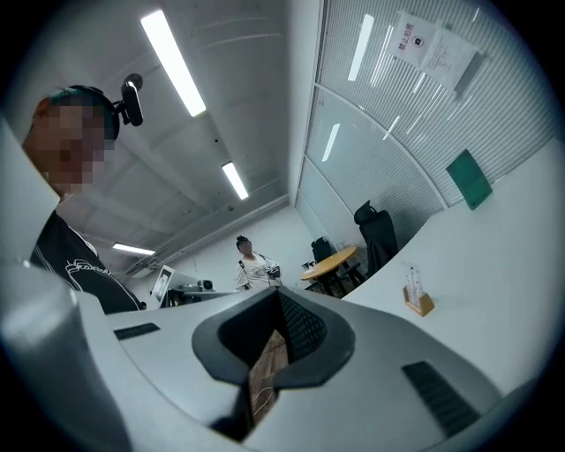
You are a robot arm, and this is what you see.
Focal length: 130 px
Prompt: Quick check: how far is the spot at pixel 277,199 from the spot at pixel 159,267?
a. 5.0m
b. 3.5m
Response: a

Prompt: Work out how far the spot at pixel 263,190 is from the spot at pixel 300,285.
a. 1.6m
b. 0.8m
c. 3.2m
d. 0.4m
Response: c

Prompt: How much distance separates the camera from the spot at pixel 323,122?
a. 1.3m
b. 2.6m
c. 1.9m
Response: a

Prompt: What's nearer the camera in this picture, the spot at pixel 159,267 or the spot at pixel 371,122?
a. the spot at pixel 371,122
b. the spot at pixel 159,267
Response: a

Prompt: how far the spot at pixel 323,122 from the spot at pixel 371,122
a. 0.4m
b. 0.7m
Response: b

